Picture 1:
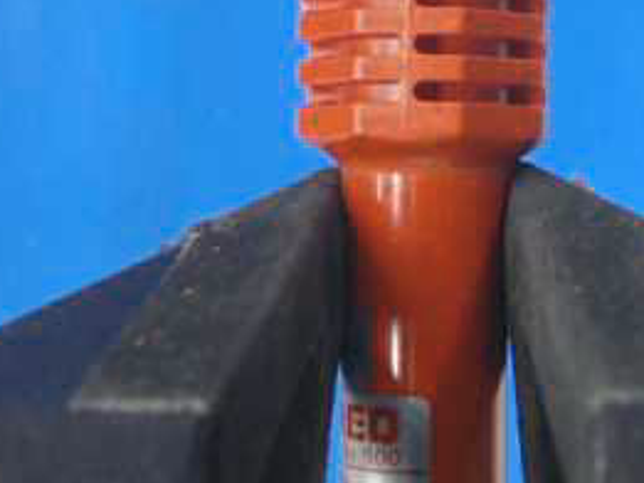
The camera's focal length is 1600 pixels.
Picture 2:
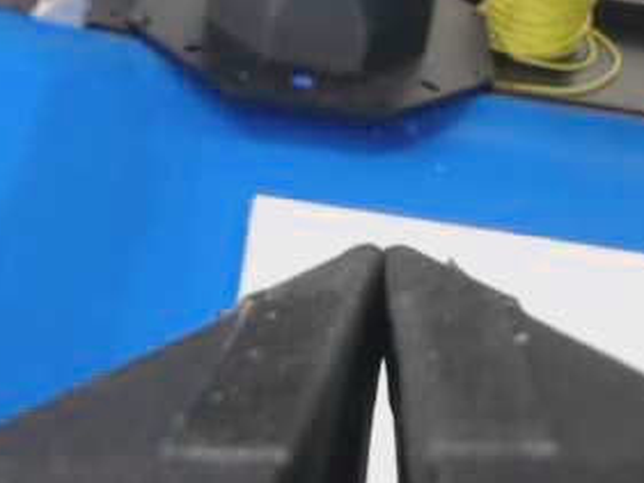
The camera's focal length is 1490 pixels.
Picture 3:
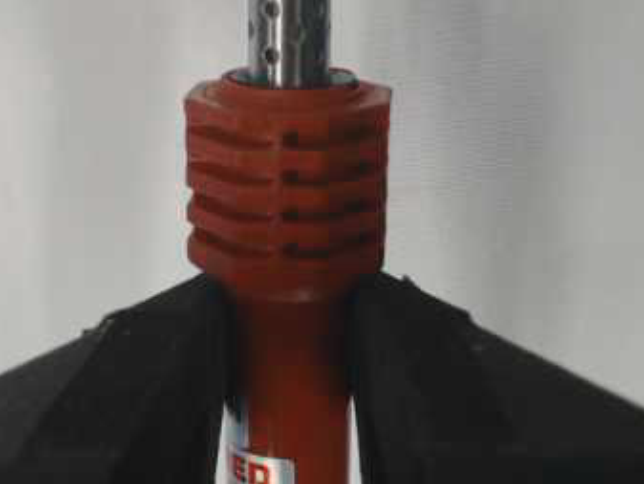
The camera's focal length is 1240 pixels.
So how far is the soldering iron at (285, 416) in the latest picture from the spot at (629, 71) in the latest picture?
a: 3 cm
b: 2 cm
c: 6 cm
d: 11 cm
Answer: d
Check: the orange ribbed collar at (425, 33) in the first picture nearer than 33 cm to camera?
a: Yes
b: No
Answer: a
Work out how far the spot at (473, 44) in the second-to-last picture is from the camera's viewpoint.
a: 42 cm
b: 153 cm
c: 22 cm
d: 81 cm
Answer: d
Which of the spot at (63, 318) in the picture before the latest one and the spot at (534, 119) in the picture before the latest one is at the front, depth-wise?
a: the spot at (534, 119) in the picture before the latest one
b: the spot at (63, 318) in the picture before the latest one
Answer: b
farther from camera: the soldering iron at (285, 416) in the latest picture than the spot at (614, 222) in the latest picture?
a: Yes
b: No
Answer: b
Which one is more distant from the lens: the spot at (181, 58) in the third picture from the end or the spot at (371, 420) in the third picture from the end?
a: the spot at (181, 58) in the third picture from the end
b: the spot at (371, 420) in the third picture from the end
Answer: a
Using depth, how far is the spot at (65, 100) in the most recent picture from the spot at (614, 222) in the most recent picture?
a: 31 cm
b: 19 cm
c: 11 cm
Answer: c
